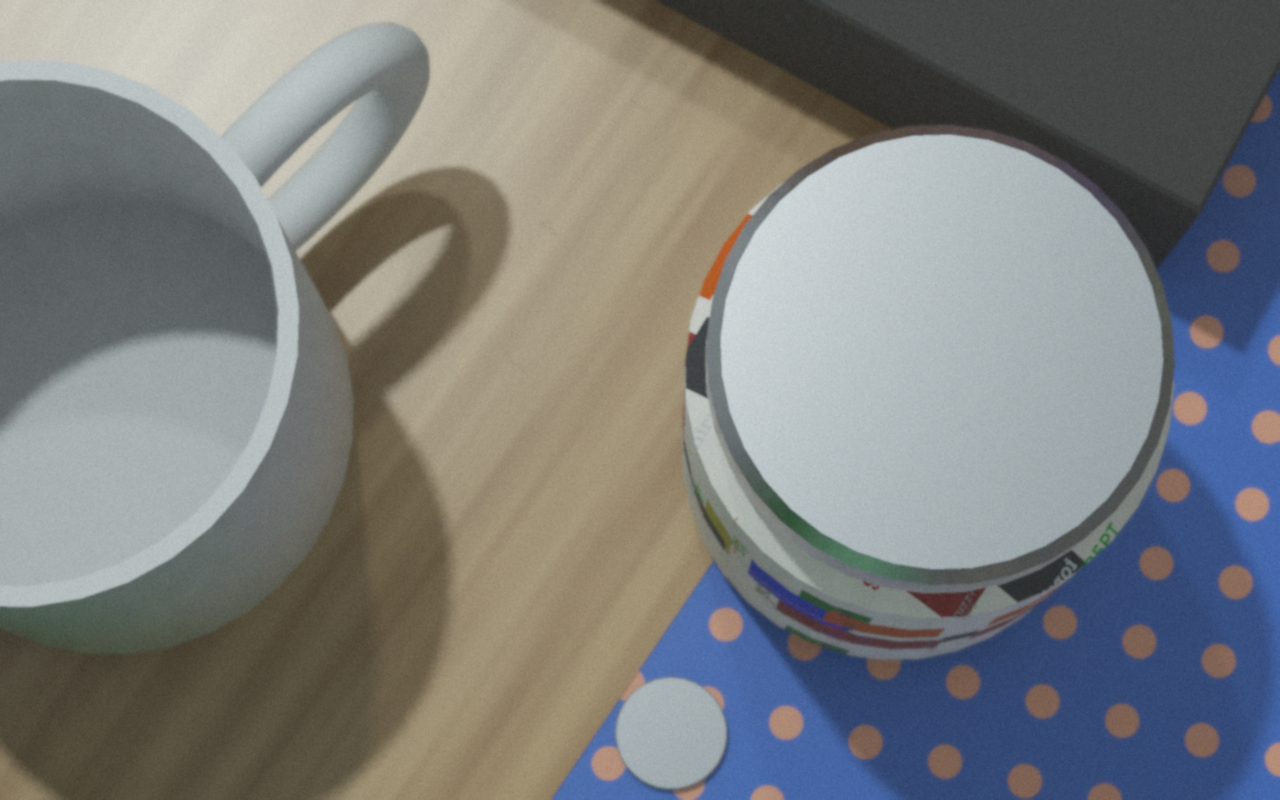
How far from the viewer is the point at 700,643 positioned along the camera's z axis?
1.712 ft

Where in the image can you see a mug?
(174,339)

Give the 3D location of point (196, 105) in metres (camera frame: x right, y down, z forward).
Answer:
(-0.078, -0.052, 0.538)

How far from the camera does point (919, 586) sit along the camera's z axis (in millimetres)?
429

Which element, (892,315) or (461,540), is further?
(461,540)

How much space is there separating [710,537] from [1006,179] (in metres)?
0.095

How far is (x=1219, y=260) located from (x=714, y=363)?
138 millimetres

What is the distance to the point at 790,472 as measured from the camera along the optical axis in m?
0.426

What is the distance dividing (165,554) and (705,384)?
3.24 inches

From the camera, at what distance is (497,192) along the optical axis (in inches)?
21.05

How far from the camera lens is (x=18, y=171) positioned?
0.503m

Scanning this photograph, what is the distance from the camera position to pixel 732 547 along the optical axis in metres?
0.474

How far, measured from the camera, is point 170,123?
17.93 inches

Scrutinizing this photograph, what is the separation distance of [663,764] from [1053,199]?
135 millimetres

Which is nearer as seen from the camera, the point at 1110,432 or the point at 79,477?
the point at 1110,432

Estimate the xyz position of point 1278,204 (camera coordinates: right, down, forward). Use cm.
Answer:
(11.2, -3.4, 53.4)

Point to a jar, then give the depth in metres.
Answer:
(923, 390), 0.428 metres

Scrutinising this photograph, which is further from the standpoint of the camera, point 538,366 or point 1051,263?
point 538,366

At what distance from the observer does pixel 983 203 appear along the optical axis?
0.432 metres
